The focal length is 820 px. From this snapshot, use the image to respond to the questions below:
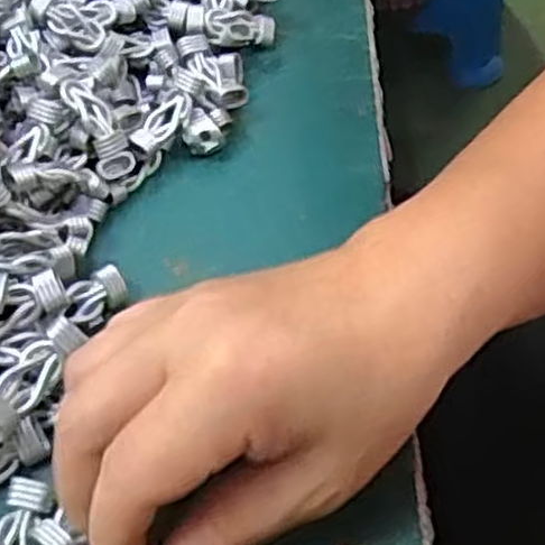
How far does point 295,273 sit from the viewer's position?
254mm

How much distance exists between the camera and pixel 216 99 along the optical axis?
362 mm

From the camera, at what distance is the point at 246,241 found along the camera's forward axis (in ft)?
1.111

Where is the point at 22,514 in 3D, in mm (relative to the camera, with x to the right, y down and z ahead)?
(-79, 74, 271)

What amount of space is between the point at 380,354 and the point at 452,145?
1195 millimetres

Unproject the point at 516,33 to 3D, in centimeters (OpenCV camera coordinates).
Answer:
(42.6, -41.9, 140.1)

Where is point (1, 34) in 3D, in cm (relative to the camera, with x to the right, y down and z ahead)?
(-12.3, -10.8, 35.8)

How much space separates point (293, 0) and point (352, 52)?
5.1 centimetres

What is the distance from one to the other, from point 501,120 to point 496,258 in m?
0.091

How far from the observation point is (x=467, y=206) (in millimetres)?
279

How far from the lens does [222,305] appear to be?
233 millimetres

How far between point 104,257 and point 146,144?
5.4 cm

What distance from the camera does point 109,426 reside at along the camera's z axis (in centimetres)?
23.4

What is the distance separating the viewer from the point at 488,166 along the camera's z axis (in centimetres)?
30.5

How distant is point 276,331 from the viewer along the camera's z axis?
8.93 inches

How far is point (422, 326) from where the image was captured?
245 millimetres

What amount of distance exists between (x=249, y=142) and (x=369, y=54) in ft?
0.276
